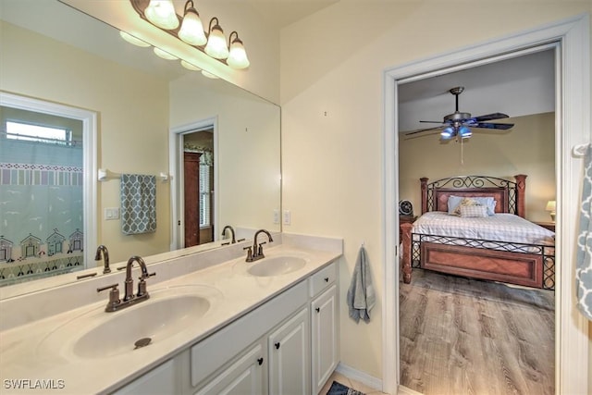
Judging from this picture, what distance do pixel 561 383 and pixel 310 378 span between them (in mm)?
1262

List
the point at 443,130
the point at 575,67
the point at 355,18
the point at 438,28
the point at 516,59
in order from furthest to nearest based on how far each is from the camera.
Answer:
the point at 443,130
the point at 516,59
the point at 355,18
the point at 438,28
the point at 575,67

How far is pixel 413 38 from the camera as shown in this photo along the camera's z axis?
1526 millimetres

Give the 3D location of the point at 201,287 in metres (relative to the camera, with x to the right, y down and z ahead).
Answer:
(-0.47, 0.45, 1.21)

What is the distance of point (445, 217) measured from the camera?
13.8 feet

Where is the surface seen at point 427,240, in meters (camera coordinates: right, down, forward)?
(2.03, 0.66, 3.71)

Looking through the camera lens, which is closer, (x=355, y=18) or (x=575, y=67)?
(x=575, y=67)

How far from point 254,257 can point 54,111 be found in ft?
4.17

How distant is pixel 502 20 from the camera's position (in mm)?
1280

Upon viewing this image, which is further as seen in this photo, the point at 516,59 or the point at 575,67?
the point at 516,59

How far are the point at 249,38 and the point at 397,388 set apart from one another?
2696mm

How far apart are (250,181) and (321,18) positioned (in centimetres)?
140

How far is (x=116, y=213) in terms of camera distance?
122 centimetres

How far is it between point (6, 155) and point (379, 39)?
2.01 meters

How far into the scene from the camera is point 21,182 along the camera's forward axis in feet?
3.05

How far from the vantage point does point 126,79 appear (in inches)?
48.6

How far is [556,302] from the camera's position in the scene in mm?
1233

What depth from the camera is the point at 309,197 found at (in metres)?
1.96

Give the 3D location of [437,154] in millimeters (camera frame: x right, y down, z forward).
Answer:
(3222, -986, 5461)

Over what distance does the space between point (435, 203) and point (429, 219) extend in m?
1.76

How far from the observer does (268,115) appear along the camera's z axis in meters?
2.06

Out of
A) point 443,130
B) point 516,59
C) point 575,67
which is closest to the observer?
point 575,67
